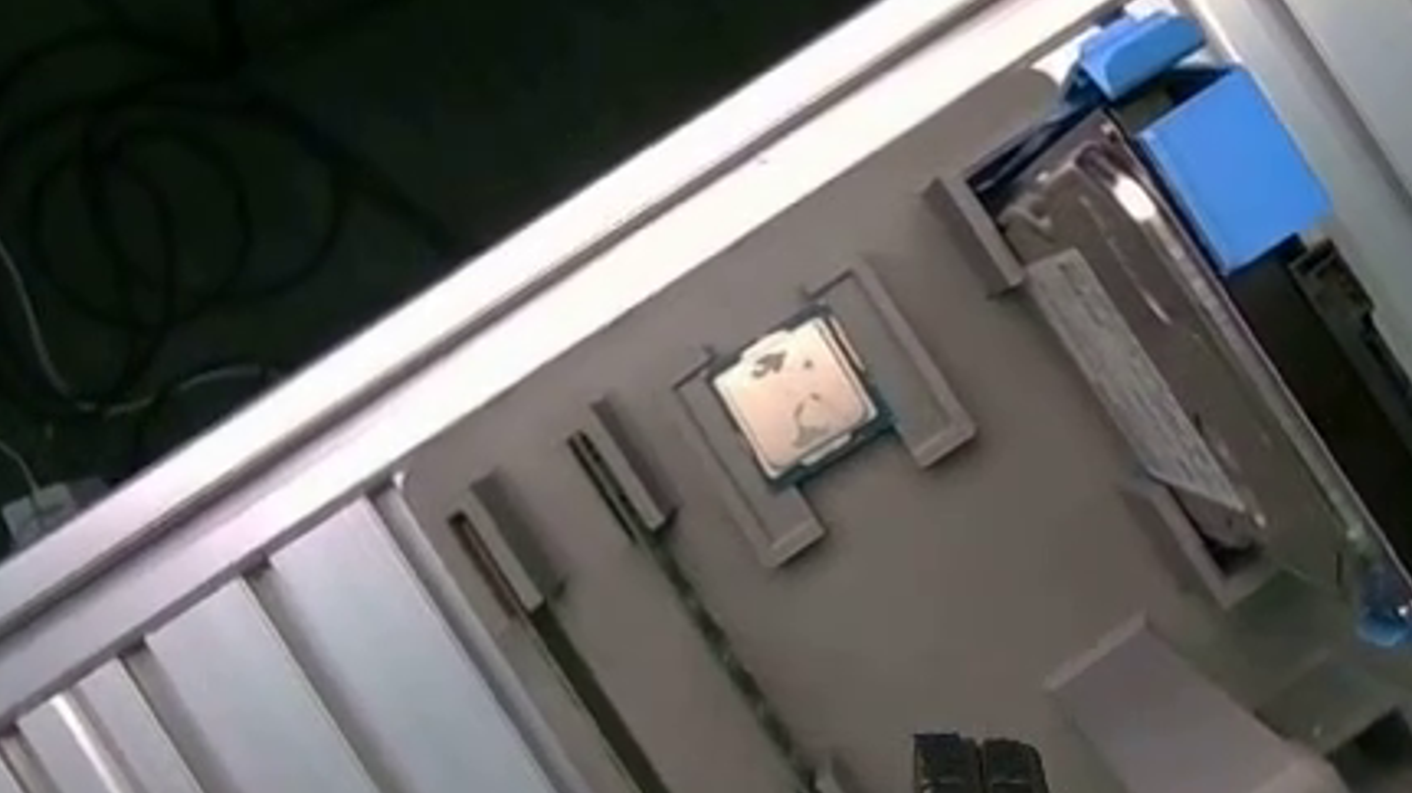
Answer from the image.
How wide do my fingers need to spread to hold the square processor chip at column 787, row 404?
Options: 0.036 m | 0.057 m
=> 0.036 m
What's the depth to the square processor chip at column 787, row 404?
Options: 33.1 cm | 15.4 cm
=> 33.1 cm
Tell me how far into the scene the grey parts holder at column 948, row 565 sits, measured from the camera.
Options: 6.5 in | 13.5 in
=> 13.5 in
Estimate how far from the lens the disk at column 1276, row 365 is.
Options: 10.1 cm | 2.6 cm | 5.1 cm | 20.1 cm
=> 20.1 cm
